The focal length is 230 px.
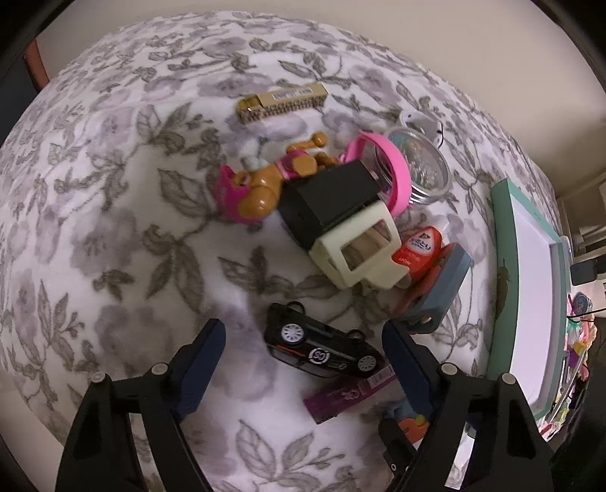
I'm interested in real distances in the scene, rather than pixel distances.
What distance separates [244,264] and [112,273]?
0.322 ft

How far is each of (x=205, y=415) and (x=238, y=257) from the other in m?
0.107

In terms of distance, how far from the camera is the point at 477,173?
0.213 meters

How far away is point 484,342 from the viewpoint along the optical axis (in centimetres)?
16.4

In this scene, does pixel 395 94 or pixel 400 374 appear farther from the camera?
pixel 395 94

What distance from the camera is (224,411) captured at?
11.8cm

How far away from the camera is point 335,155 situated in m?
0.175

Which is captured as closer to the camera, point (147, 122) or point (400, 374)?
point (400, 374)

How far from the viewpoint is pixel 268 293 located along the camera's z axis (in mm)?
141

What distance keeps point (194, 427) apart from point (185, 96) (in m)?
0.280

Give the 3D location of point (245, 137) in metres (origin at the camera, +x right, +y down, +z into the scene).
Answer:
(-0.045, -0.098, 0.164)

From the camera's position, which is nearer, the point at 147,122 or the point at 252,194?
the point at 252,194

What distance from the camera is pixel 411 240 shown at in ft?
0.512

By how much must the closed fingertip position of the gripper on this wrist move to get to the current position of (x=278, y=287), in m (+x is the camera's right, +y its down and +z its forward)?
(-0.015, -0.018, 0.013)

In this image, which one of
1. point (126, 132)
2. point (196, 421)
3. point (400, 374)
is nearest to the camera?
point (400, 374)

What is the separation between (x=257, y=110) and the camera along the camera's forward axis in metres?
0.158

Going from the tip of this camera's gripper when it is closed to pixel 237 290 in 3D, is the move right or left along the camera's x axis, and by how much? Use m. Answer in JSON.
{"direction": "left", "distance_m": 0.039}

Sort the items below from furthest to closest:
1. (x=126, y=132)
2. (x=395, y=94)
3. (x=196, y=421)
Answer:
1. (x=395, y=94)
2. (x=126, y=132)
3. (x=196, y=421)

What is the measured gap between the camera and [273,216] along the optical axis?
0.502 feet

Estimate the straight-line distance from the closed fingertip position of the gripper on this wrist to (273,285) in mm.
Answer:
28

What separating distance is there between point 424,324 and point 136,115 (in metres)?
0.297

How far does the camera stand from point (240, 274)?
14.1 centimetres

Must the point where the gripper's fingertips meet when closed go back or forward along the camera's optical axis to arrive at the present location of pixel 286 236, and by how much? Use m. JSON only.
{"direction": "forward", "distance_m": 0.021}

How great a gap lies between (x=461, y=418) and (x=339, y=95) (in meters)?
0.267

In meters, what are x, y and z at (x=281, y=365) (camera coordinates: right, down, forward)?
(-0.013, 0.065, 0.132)

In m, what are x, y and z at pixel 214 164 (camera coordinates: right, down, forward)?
(-0.065, -0.071, 0.155)

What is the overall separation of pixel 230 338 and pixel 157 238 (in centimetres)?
8.3
